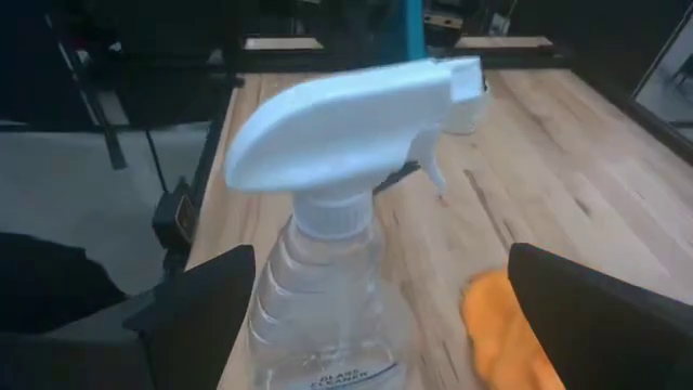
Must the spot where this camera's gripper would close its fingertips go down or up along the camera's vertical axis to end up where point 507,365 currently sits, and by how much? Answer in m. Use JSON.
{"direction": "down", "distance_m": 0.123}

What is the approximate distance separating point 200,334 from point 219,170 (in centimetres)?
45.6

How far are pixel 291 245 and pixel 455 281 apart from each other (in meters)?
0.276

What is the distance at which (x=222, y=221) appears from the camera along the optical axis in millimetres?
432

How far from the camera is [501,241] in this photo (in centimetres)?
42.2

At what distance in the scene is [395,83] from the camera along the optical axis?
11.4cm

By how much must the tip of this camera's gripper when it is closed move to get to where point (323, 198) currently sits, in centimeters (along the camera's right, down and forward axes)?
(-2.0, -1.8, 2.4)

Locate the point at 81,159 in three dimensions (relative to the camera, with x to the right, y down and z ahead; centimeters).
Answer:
(-120.8, -17.2, 157.6)

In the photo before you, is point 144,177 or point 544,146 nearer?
point 544,146

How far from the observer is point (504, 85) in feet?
2.335

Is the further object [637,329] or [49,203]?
[49,203]

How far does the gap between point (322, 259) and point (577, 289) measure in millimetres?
99

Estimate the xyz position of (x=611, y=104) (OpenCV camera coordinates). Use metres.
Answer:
(0.503, -0.179, 0.667)

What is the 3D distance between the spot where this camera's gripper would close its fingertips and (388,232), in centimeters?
32.1

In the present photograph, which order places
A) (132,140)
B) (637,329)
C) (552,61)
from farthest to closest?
(132,140), (552,61), (637,329)

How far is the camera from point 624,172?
0.520 m

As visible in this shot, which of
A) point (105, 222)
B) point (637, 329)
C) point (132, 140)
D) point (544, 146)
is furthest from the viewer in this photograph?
point (132, 140)

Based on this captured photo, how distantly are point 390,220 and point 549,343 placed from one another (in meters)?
0.354

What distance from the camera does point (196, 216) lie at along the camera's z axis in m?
0.421

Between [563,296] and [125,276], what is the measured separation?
1374 millimetres

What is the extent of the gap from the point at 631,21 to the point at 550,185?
0.557m

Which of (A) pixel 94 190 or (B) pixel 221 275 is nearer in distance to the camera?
(B) pixel 221 275

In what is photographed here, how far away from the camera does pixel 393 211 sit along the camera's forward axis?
1.481ft

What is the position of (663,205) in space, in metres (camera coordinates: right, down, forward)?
(0.427, 0.010, 0.473)

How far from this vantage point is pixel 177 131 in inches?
66.97

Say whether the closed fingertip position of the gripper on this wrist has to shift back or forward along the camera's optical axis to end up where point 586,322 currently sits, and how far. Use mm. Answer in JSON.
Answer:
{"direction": "back", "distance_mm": 33}

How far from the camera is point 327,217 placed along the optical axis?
14.1 cm
